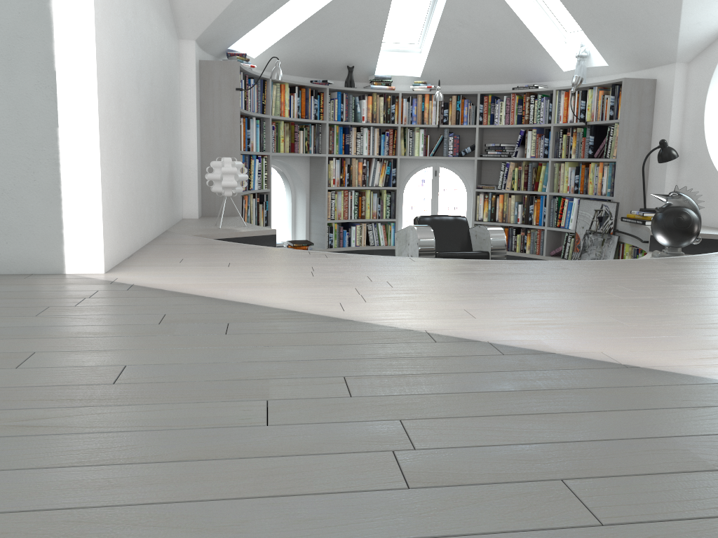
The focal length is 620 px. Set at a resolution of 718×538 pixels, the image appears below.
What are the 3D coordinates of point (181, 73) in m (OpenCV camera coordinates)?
(-1.46, -1.47, 5.14)

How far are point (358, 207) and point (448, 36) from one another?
222 centimetres

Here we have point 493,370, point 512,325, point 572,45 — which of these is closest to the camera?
point 493,370

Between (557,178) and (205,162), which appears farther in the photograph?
(557,178)

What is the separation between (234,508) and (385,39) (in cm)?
2049

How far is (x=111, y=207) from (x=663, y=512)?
2588mm

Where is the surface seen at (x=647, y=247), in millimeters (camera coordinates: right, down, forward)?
(2451, -23, 5279)

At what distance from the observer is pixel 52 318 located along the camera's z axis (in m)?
1.98

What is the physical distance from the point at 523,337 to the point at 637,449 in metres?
0.73

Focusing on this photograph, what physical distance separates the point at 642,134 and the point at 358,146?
3105 millimetres

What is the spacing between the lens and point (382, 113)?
745 cm

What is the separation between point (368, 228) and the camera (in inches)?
300

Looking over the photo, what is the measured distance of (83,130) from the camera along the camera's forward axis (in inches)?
105

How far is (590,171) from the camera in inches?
260

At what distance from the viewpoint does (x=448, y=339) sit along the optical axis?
1.83 meters

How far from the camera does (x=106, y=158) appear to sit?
2.79 meters

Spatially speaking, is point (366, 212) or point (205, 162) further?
point (366, 212)

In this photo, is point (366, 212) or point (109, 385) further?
point (366, 212)

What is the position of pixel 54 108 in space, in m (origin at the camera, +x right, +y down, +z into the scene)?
(-1.29, -0.60, 2.63)

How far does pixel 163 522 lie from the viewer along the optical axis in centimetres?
89

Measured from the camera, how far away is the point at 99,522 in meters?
0.88

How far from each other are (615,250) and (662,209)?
5.05 ft

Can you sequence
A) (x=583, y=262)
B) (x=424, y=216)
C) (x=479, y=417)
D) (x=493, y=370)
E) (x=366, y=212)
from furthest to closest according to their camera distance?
(x=366, y=212), (x=424, y=216), (x=583, y=262), (x=493, y=370), (x=479, y=417)
